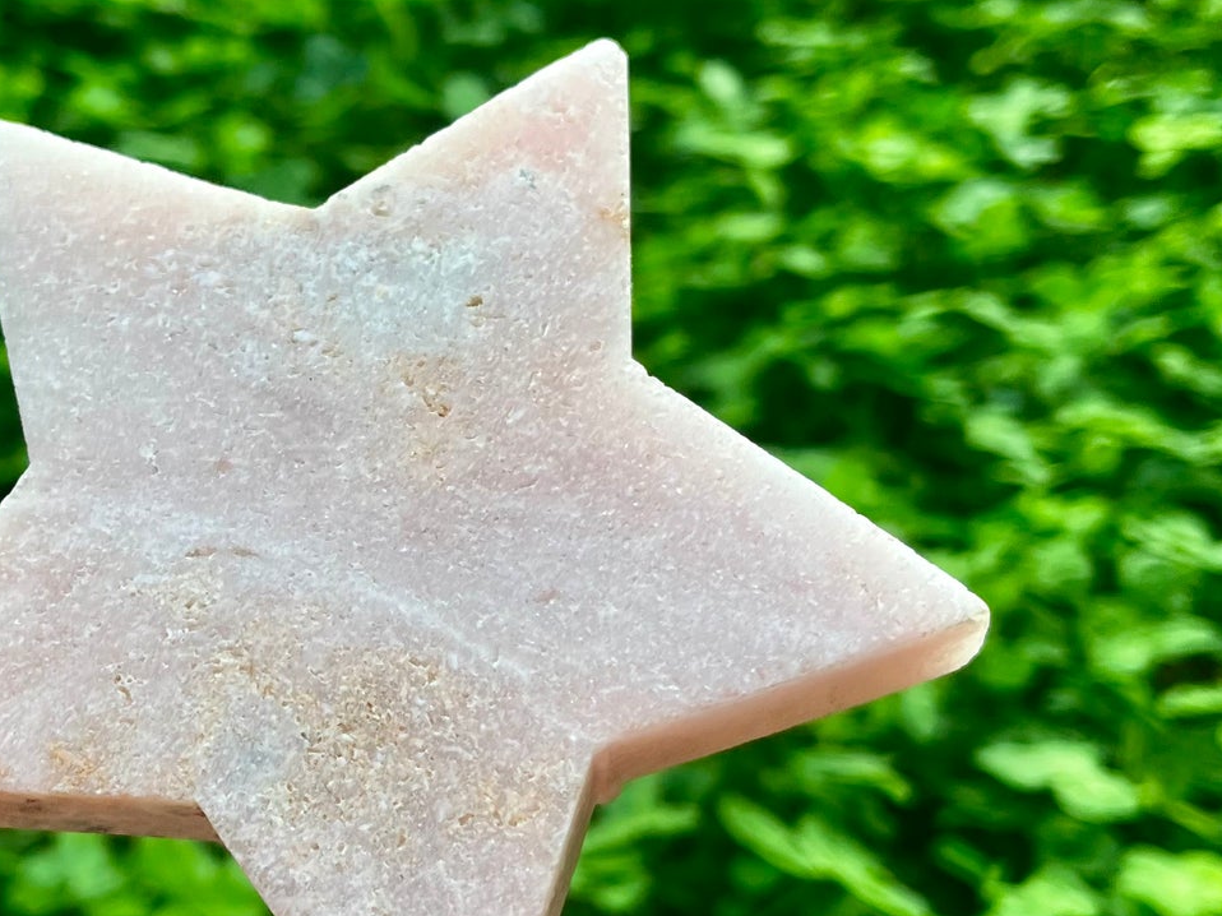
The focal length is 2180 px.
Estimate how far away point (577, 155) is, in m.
0.224
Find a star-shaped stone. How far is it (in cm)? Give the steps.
Pixel: (374, 556)
Edges: (24, 486), (956, 665)
Span in the image = √((956 - 24)² + (665 - 486)²) = 949 px
Actual span ≈ 9.3 cm
Distance from the camera = focal length · actual span / span in the image = 2180 · 9.3 / 949 = 21.4 cm
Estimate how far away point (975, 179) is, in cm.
30.5
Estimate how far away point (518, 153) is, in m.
0.224
